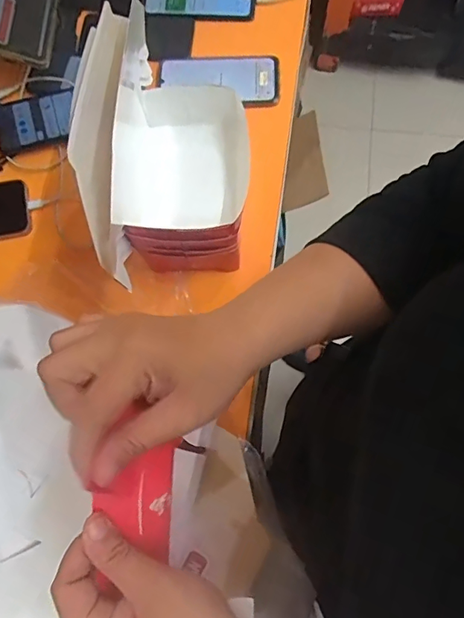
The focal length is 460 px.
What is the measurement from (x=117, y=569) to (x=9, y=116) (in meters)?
0.602

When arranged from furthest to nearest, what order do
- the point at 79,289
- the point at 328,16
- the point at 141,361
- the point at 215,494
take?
the point at 328,16
the point at 79,289
the point at 215,494
the point at 141,361

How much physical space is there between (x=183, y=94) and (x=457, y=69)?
1.353 meters

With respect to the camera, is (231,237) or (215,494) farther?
(231,237)

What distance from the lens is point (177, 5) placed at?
2.269ft

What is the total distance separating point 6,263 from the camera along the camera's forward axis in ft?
1.947

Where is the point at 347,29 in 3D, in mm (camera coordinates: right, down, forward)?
(359, -869, 1467)

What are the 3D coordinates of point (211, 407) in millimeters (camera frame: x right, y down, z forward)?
(-12, 57, 258)

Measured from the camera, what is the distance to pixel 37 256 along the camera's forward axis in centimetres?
60.2

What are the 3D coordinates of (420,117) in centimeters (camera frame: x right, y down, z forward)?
(64.2, -64.9, 158.9)

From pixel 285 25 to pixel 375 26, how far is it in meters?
0.942

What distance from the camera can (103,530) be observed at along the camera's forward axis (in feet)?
0.845

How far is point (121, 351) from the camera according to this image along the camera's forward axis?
0.245 m

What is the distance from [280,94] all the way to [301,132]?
44.9 cm

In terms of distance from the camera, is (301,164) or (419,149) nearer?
(301,164)

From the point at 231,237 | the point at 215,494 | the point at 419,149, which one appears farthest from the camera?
the point at 419,149

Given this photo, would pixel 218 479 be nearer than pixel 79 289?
Yes

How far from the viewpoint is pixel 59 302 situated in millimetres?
530

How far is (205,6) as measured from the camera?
2.250ft

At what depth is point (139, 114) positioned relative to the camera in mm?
564

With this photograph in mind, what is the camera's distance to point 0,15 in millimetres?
603

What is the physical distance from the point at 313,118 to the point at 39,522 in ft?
3.422

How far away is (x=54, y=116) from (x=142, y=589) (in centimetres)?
59.9
